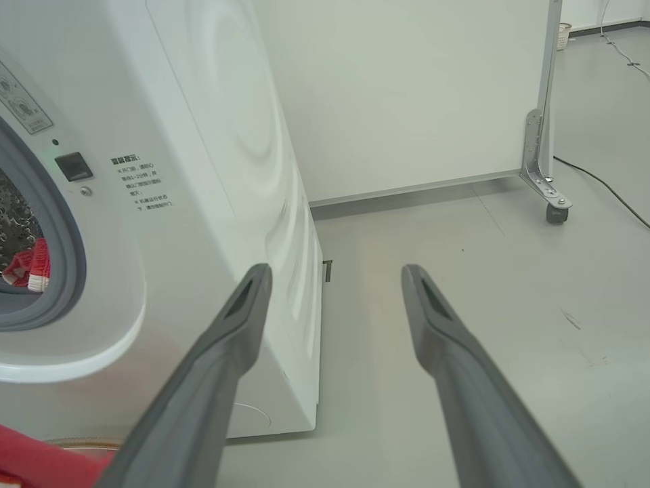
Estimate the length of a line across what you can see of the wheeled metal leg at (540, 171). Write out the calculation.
Physical span ≈ 26.5 cm
Edges: (526, 126), (556, 223)
Span in pixels = √((556 - 526)² + (223 - 126)²) = 102 px
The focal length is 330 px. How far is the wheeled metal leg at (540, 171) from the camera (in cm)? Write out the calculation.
Depth = focal length · physical span / span in pixels = 330 · 26.5 / 102 = 85.7 cm
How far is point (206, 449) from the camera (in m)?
0.064
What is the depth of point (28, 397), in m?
0.462
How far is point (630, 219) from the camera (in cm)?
78.5
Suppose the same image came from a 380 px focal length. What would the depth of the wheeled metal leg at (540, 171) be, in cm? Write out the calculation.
Depth = focal length · physical span / span in pixels = 380 · 26.5 / 102 = 98.7 cm
